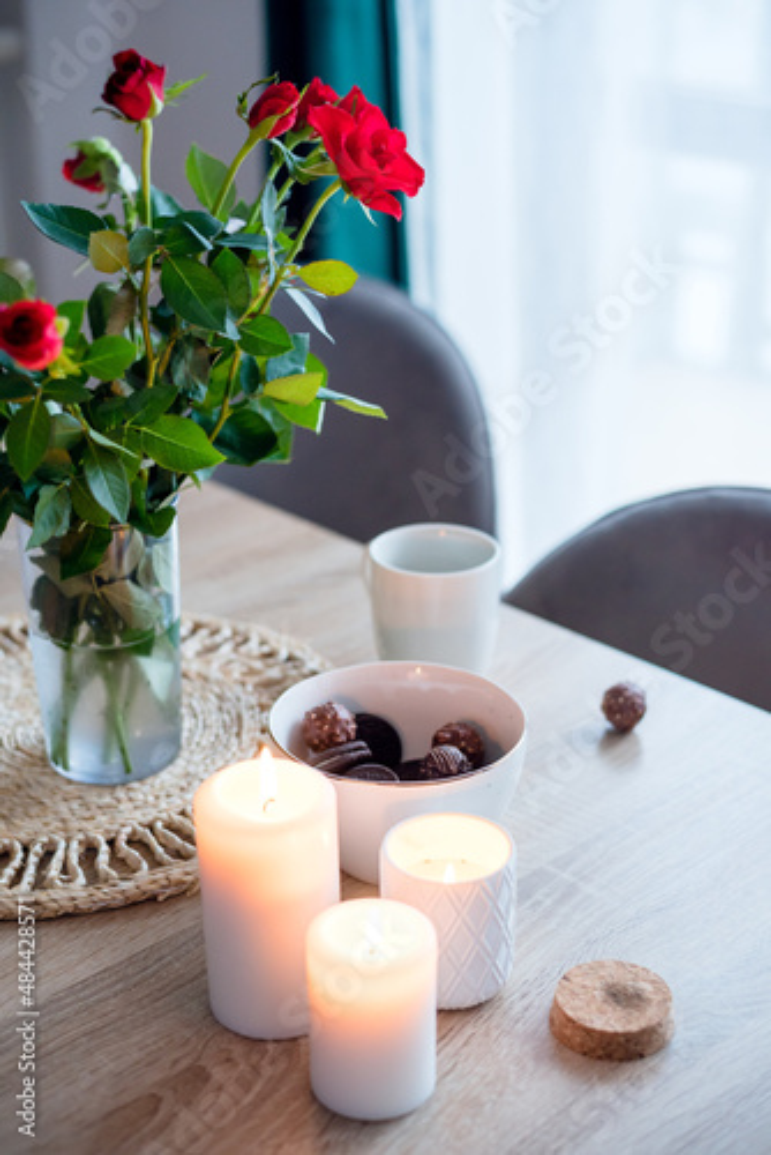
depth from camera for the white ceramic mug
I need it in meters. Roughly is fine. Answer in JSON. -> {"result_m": 1.3}
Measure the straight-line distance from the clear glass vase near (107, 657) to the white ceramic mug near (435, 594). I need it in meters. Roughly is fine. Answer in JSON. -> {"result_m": 0.2}
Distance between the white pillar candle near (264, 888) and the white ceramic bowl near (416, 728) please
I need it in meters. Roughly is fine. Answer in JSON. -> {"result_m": 0.2}
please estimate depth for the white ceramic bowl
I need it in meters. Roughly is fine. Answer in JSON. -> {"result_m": 1.2}
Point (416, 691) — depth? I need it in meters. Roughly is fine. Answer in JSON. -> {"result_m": 1.2}
